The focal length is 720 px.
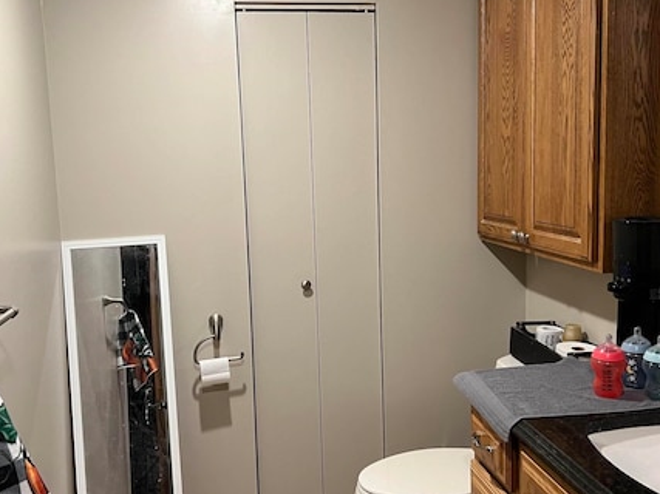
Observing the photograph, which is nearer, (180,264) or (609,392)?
(609,392)

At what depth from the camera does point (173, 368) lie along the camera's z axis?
2703mm

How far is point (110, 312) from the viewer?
8.73ft

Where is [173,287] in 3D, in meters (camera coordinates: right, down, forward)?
(-0.58, 0.15, 2.72)

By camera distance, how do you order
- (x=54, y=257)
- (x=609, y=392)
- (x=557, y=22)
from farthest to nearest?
(x=54, y=257) > (x=557, y=22) > (x=609, y=392)

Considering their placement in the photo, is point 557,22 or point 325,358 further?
point 325,358

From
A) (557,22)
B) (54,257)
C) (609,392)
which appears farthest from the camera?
(54,257)

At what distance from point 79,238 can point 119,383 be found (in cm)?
55

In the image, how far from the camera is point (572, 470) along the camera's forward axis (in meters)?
1.42

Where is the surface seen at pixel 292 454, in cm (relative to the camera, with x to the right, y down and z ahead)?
(-15, 83, 288)

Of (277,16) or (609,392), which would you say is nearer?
(609,392)

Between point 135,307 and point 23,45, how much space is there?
3.17ft

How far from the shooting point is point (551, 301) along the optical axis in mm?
2745

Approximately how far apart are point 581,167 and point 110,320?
1.71 meters

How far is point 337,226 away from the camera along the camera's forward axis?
281 centimetres

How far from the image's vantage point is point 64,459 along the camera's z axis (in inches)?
98.5

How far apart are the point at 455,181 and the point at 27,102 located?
156 centimetres

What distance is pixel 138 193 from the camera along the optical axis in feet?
8.71

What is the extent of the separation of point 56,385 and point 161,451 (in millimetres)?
476

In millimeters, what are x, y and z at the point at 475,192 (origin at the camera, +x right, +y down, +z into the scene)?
(578, -218, 2879)

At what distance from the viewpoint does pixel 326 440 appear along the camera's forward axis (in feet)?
9.51

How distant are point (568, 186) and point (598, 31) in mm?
437

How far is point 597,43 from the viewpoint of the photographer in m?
1.93
